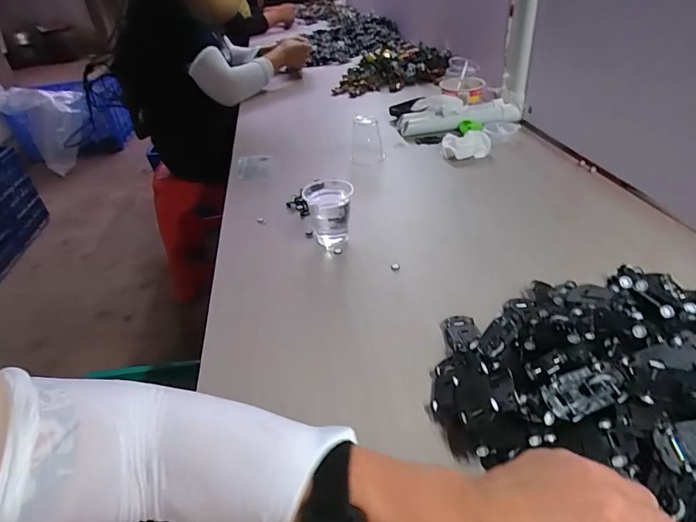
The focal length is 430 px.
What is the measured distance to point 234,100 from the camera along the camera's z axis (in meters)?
1.142

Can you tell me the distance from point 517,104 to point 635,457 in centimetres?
75.0

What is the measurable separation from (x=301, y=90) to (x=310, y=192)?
0.718m

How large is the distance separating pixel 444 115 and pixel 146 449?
2.585 feet

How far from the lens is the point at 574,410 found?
313 millimetres

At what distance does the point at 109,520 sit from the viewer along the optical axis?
10.58 inches

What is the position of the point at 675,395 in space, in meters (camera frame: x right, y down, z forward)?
(0.230, 0.094, 0.304)

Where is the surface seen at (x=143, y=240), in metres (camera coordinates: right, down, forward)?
(-0.899, -0.090, 1.905)

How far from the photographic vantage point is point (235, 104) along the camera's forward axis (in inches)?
45.57

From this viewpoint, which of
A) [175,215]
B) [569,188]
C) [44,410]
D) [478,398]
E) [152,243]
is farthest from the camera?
[152,243]

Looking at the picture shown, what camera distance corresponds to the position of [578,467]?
0.764 feet

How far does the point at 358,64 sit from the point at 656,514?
1.270 m

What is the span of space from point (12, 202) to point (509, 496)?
245.9 cm

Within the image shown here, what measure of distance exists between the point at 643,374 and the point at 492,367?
11.2 cm

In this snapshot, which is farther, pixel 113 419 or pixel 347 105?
pixel 347 105

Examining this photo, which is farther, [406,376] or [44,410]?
[406,376]

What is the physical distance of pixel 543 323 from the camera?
0.379 meters

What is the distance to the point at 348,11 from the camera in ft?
6.535

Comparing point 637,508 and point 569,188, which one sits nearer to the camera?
point 637,508

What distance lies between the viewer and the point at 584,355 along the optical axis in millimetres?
358

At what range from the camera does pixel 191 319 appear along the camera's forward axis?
5.820 feet

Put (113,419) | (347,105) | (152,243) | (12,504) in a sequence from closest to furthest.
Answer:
(12,504)
(113,419)
(347,105)
(152,243)

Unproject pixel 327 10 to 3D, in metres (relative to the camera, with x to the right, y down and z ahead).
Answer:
(-0.091, -1.108, 1.923)
